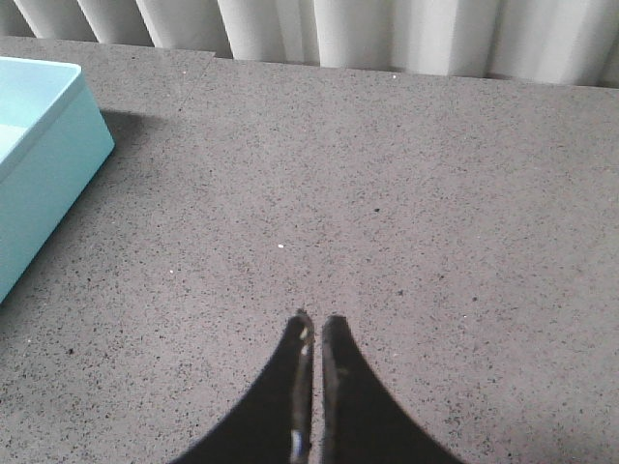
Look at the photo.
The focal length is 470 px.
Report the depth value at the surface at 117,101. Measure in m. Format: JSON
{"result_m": 0.615}
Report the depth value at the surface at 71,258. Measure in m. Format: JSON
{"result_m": 0.466}
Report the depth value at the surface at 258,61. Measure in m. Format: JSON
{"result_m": 0.646}
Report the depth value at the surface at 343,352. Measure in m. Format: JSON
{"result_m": 0.093}
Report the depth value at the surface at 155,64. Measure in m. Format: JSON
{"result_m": 0.656}
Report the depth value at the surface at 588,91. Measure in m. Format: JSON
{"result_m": 0.525}
